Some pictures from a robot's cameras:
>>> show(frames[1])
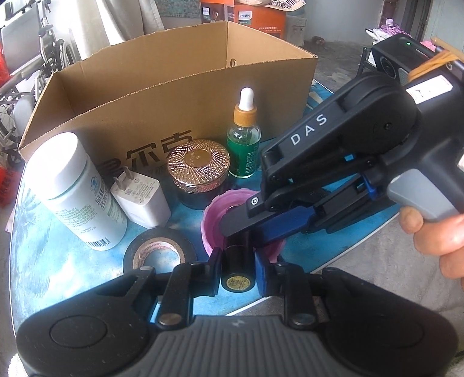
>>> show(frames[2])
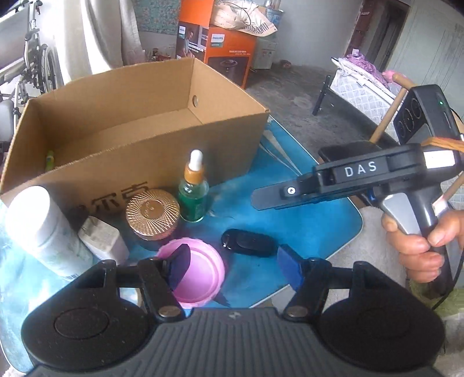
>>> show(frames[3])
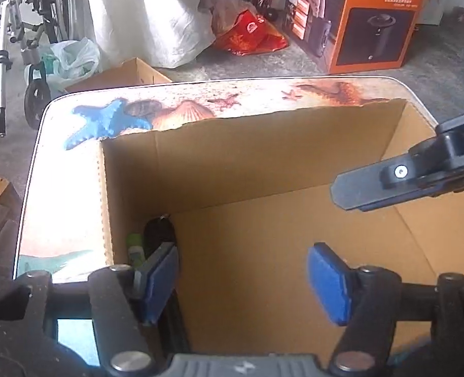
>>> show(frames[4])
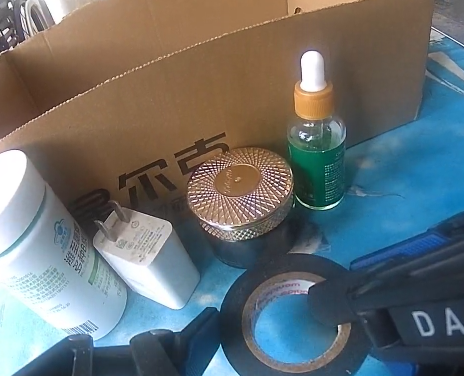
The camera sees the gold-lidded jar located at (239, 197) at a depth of 19.6 centimetres.
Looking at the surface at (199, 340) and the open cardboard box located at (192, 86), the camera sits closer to the surface at (199, 340).
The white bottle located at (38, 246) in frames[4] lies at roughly 15.2 centimetres from the camera.
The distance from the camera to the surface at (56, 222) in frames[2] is 13.5 centimetres.
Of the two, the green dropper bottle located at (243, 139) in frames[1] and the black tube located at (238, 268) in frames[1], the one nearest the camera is the black tube.
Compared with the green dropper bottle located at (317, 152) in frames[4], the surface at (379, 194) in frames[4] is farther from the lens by 3.4 centimetres.
